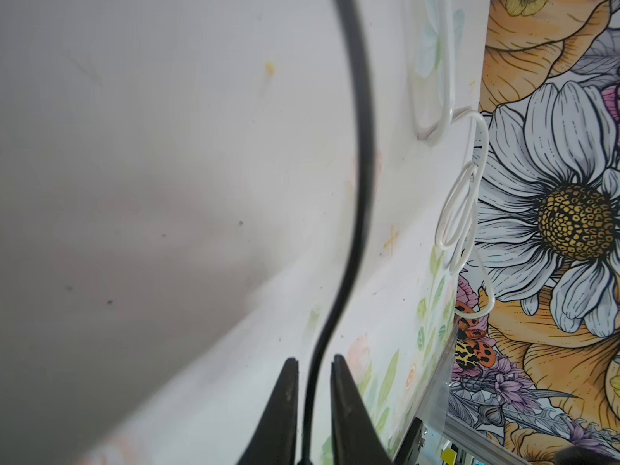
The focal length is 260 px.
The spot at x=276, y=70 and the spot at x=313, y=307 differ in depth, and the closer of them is the spot at x=276, y=70.
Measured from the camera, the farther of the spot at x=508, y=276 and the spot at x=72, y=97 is the spot at x=508, y=276.
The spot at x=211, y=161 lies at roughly 8.8cm from the camera.
